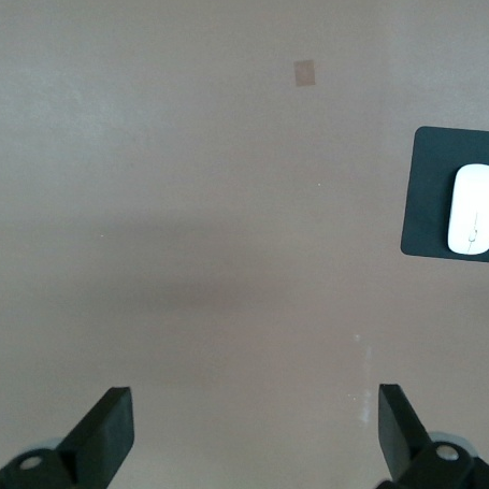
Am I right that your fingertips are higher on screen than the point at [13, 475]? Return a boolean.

true

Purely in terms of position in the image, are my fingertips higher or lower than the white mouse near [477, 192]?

lower

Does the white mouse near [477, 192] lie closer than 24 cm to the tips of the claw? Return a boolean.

false

